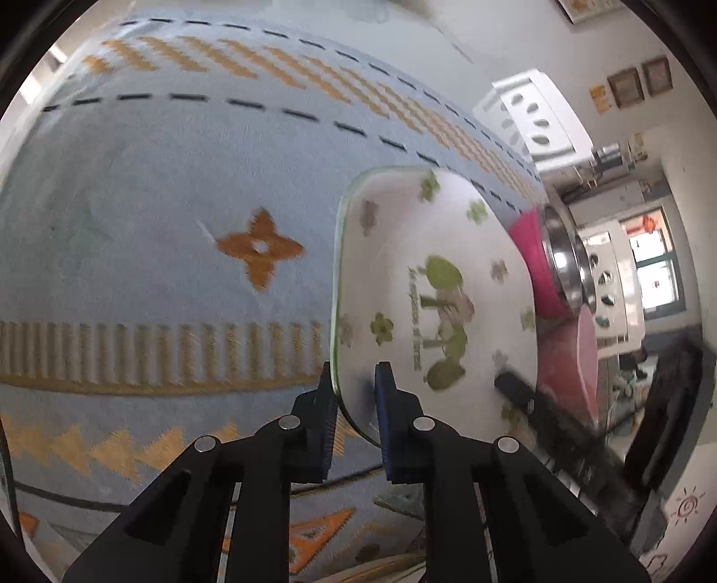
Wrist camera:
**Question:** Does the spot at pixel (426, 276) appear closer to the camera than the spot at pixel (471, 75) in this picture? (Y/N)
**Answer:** Y

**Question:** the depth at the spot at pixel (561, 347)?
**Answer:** 22 cm

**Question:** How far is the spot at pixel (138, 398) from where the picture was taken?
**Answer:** 8 cm

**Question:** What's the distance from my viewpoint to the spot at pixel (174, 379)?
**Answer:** 9 cm

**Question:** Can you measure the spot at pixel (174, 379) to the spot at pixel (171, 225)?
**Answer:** 7 cm

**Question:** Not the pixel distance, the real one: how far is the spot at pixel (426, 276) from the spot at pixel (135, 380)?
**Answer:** 17 cm

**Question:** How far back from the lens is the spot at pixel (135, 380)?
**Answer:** 8 cm

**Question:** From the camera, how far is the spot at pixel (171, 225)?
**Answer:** 10 cm

